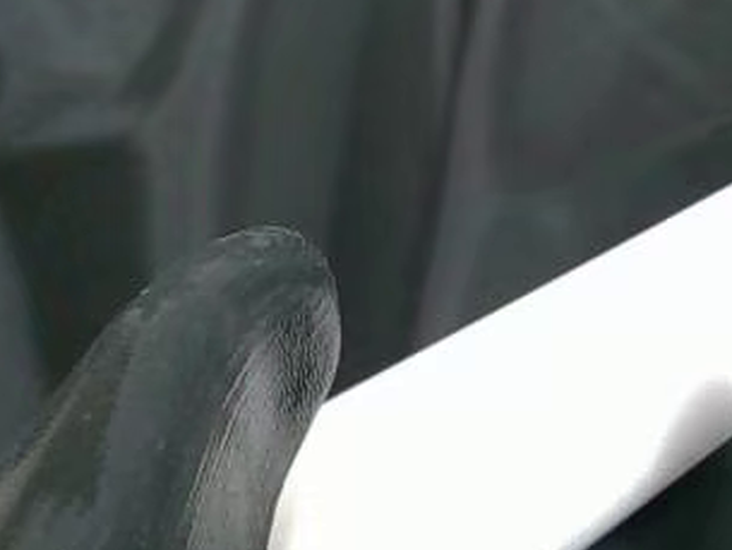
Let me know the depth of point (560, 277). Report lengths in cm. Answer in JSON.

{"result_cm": 15.3}

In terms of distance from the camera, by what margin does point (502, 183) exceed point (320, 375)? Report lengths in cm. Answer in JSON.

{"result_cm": 8.8}

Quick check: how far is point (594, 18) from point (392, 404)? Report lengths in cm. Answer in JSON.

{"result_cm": 12.8}

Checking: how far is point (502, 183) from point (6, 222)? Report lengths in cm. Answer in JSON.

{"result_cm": 9.0}

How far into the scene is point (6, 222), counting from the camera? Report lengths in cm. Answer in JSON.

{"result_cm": 18.1}

